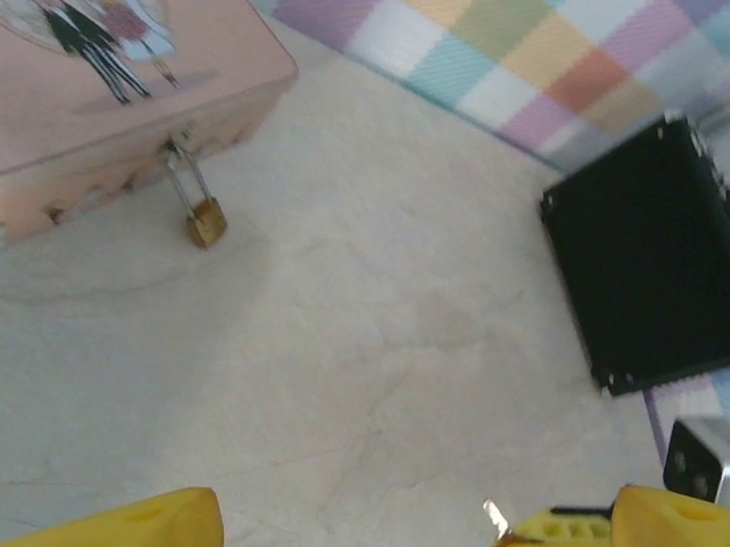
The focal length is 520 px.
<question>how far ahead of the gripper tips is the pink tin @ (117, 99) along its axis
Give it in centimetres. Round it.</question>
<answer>25 cm</answer>
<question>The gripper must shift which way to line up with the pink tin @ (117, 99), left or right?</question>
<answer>left</answer>
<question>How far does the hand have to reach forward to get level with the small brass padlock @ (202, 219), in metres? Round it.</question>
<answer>0.30 m</answer>
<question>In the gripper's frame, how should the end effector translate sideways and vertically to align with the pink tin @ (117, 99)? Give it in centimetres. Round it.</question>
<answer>17 cm left, then 6 cm up</answer>
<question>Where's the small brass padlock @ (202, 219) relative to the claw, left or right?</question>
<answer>left</answer>
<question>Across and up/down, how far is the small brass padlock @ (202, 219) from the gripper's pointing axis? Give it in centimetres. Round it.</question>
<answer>15 cm left, then 3 cm down</answer>
